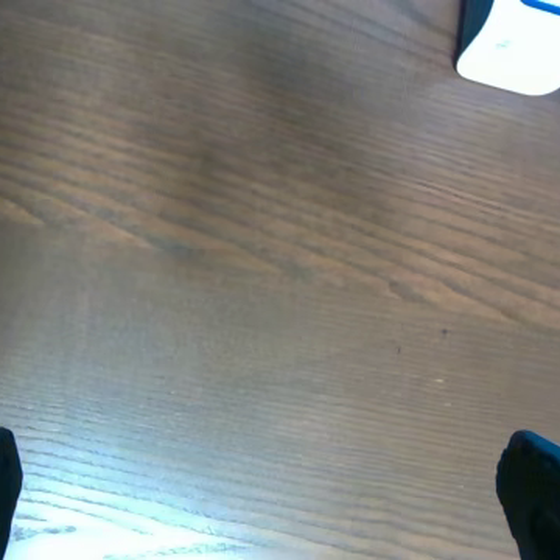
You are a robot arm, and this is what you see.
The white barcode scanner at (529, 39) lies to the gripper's right.
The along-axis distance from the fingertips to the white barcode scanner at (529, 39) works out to 32.6 cm.
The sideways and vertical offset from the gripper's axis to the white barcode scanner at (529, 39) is 19.5 cm to the right and 7.0 cm up.
